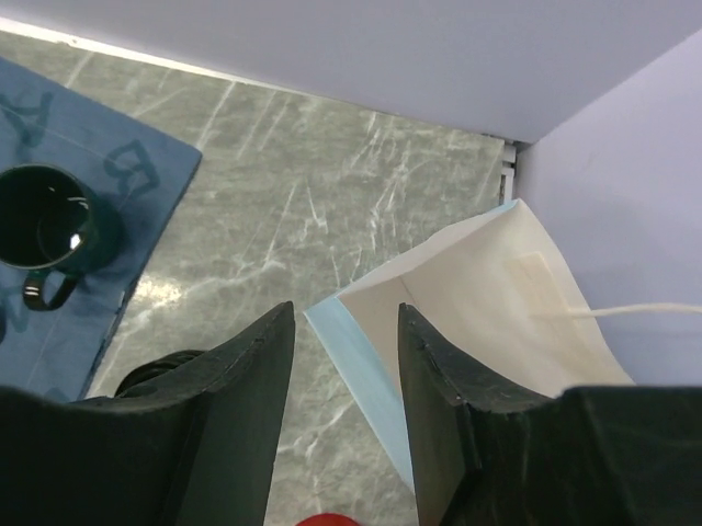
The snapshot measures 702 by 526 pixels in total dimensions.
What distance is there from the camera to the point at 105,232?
1.278ft

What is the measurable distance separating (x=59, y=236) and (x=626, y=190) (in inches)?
20.51

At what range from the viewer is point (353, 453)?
0.451m

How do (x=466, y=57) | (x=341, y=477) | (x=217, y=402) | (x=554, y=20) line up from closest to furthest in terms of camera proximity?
(x=217, y=402) < (x=554, y=20) < (x=466, y=57) < (x=341, y=477)

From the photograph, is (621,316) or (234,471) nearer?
(234,471)

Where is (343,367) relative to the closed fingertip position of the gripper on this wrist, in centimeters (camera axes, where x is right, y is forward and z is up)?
(-1.1, 31.0, -9.5)

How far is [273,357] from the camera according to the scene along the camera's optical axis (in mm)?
117

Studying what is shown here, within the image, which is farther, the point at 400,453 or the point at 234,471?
the point at 400,453

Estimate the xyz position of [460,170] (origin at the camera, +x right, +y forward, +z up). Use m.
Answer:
(0.120, 0.512, 0.107)

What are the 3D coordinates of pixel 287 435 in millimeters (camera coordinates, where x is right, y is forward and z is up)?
(-73, 441, -180)

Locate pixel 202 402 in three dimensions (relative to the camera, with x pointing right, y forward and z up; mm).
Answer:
(-25, 68, -23)

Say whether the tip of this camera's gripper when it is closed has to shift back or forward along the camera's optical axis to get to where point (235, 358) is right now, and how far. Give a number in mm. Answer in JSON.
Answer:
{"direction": "back", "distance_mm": 54}

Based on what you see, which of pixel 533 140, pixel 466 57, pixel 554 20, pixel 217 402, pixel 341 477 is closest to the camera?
pixel 217 402

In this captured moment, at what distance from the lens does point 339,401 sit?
455 millimetres

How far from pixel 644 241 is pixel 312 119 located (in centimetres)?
34.8

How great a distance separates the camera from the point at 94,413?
4.2 cm

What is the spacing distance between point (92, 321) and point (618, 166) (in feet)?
1.680

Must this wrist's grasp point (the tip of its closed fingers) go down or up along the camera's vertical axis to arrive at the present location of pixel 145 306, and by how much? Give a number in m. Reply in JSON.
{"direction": "down", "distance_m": 0.028}

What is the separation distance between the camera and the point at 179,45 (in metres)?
0.443

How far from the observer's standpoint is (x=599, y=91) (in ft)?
1.340

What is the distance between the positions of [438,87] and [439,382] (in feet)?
1.380

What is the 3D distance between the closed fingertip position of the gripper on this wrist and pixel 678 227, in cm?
28.9

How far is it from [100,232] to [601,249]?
17.62 inches

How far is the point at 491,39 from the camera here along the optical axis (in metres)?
0.364

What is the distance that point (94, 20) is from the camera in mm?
424

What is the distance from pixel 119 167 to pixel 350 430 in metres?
0.364

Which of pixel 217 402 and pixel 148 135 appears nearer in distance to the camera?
pixel 217 402
